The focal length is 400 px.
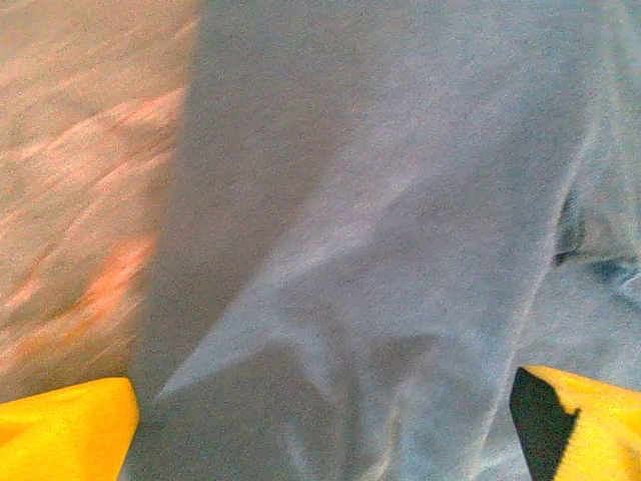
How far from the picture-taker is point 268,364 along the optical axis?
0.322 feet

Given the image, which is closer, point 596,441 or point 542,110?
point 596,441

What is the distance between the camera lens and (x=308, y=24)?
8.9cm

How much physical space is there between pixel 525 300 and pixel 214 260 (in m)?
0.095

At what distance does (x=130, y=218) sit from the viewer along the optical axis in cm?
8.7

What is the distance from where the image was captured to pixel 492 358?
0.404 feet

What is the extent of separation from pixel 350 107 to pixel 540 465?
0.299 ft

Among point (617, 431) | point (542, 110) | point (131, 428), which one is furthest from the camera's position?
point (542, 110)

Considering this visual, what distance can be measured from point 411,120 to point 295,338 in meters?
0.062

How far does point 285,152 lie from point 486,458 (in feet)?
0.391

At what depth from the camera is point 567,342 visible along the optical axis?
0.428 feet

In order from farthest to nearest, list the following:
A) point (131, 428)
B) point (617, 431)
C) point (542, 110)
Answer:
point (542, 110) > point (131, 428) > point (617, 431)

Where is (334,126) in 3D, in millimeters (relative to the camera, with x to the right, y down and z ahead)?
(4, -28, 95)

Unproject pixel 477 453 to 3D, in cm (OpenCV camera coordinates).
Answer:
(5.3, 7.0, 12.9)

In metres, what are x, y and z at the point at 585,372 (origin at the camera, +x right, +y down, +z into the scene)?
(0.094, 0.046, 0.136)

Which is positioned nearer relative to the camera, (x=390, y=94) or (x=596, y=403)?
(x=596, y=403)

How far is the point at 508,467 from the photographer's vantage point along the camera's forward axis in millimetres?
134

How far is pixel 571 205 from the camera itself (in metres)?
0.120

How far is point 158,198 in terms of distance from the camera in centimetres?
8.8

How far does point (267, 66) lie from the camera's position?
8.9 centimetres

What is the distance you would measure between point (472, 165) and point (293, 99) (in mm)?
52

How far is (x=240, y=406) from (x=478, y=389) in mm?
75
